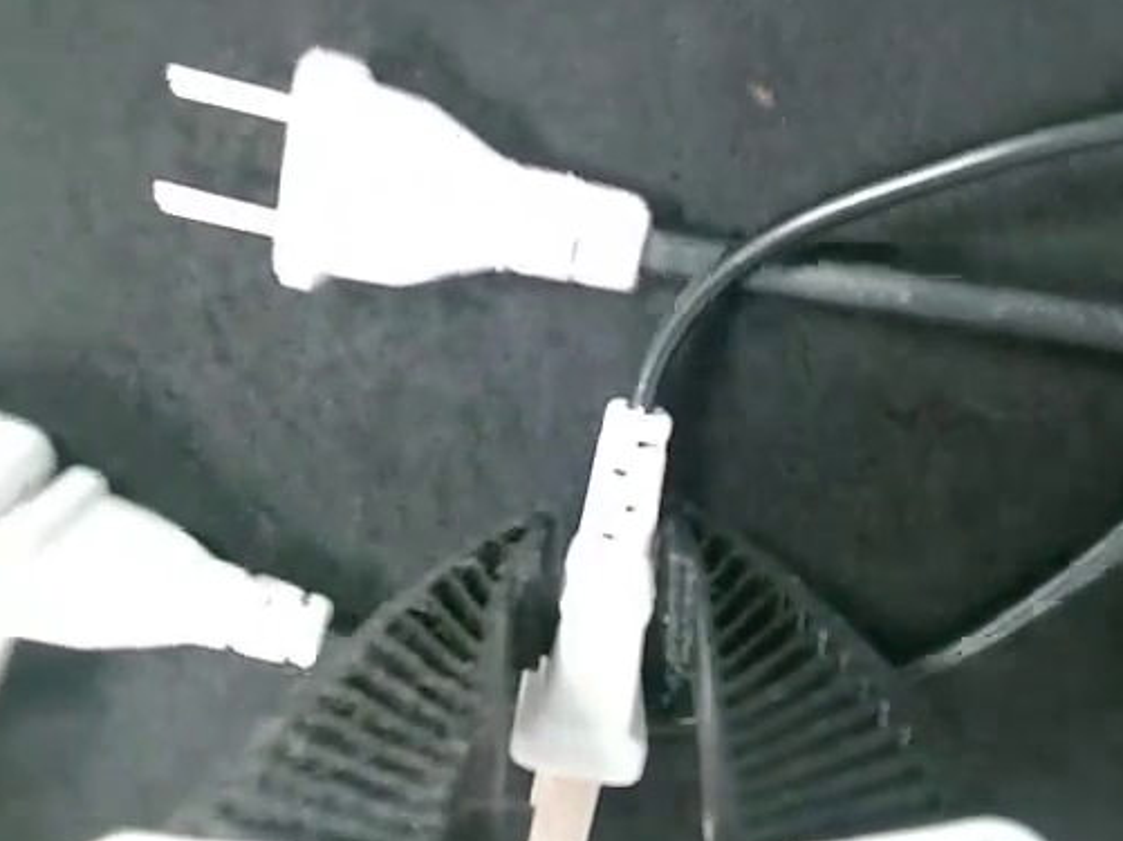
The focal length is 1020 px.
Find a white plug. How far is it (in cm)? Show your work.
Pixel: (397, 198)
Endpoints: (400, 286), (402, 93)
Span in the image = √((402 − 400)² + (286 − 93)²) = 193 px
Physical span ≈ 2.1 cm
Distance from the camera = focal length × physical span ÷ span in the image = 1020 × 2.1 ÷ 193 = 11.1 cm
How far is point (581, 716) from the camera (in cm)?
11.8
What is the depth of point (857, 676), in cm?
9.9
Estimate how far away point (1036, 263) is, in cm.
11.3
